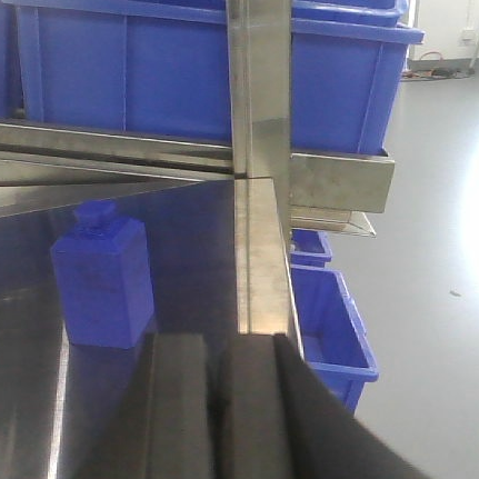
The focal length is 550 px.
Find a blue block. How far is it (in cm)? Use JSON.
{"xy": [101, 262], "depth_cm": 31.7}
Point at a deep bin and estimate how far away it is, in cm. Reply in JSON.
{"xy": [111, 62], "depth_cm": 62.8}
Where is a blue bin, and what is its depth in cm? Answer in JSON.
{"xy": [339, 353], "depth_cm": 110.0}
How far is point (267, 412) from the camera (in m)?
0.092
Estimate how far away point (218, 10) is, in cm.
59.3
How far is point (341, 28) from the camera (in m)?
0.592
